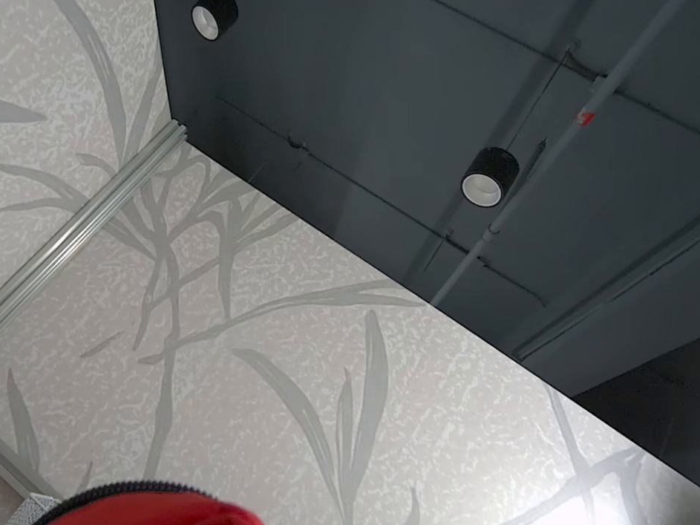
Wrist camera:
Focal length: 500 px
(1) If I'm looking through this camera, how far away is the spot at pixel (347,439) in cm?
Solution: 75.0 centimetres
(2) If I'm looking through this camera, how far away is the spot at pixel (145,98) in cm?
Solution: 79.8 centimetres
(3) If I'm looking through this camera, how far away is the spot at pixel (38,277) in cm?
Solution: 72.6 centimetres
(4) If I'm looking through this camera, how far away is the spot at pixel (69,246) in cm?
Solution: 76.4 centimetres
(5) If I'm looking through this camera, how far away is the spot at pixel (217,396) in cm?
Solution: 73.3 centimetres
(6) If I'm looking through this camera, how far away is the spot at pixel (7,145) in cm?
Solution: 58.9 centimetres
